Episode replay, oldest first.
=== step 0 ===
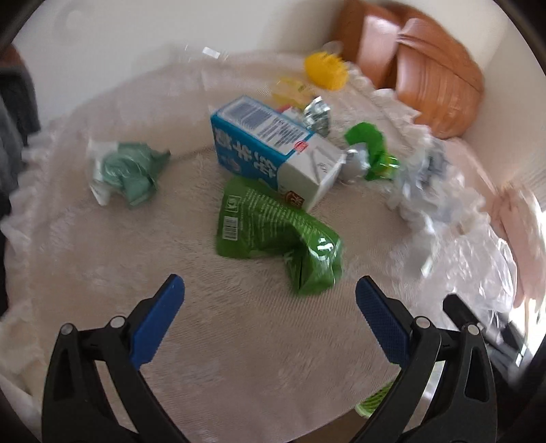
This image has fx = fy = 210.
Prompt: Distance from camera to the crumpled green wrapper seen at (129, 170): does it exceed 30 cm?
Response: No

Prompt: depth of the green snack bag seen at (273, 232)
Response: Approx. 15.5 cm

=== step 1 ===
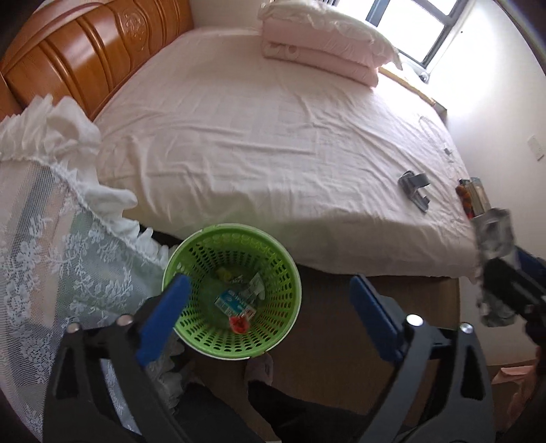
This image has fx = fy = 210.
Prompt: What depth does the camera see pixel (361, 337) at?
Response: Approx. 88.0 cm

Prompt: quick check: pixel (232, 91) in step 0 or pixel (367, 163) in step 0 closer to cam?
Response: Pixel (367, 163) in step 0

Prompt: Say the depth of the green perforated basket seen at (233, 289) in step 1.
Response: Approx. 58.3 cm

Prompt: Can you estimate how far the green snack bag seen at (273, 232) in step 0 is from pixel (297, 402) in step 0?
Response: Approx. 14.8 cm

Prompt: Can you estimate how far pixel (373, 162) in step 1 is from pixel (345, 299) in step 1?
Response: Approx. 66.5 cm

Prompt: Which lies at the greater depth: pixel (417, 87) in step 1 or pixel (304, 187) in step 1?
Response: Pixel (417, 87) in step 1

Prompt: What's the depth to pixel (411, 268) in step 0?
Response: Approx. 18.8 cm

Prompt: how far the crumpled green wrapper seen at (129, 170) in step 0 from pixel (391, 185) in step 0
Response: Approx. 28.5 cm

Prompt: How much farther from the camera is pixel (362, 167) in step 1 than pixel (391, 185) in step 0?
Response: 36.5 cm

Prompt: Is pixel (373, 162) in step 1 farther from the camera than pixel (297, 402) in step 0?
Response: Yes

